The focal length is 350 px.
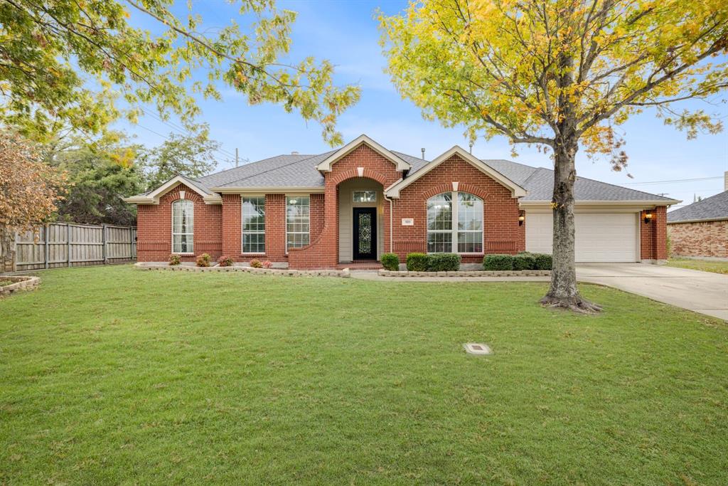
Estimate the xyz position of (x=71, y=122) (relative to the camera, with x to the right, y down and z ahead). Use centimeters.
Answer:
(-476, -196, 571)

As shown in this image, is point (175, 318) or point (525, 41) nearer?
point (175, 318)

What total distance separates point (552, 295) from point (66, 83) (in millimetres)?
10492

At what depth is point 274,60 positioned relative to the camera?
5105 mm

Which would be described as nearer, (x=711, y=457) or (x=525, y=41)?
(x=711, y=457)

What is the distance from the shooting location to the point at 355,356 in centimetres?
496

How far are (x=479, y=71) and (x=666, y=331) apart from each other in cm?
700

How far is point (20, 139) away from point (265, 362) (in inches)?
549

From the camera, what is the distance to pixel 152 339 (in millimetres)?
5633

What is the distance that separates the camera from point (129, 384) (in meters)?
3.99

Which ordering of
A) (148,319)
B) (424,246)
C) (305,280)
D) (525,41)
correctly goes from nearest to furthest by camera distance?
(148,319), (525,41), (305,280), (424,246)

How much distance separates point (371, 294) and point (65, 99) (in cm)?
716

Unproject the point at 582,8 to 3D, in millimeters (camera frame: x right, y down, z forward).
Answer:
(4786, -5120, 7676)

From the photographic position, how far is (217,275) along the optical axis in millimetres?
13023

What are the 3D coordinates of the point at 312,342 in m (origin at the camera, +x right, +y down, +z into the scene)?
(-0.81, 1.57, 5.53)

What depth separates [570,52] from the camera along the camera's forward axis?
771 cm

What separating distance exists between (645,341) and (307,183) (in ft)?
42.6

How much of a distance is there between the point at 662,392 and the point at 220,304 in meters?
7.93

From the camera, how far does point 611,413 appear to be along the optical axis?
352 centimetres

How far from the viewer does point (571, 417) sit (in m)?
3.43

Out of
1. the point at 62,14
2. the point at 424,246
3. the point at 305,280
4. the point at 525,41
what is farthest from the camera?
the point at 424,246

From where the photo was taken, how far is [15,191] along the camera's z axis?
1084 centimetres

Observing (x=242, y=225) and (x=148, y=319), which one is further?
(x=242, y=225)
